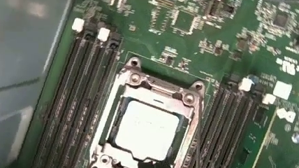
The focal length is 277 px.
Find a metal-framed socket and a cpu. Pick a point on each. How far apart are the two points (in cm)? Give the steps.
Metal-framed socket: at (134, 80), depth ≈ 22.2 cm
Cpu: at (146, 128), depth ≈ 22.2 cm
Gap in the image plane ≈ 4.0 cm
Depth gap = 22.2 - 22.2 = 0.0 cm
Distance = √(gap in the image plane² + depth gap²) = √(4.0² + 0.0²) = 4.0 cm
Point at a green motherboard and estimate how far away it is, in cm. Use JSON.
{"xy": [195, 16], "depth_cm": 22.6}
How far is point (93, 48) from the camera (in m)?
0.222
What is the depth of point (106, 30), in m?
0.208
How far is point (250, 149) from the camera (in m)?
0.209
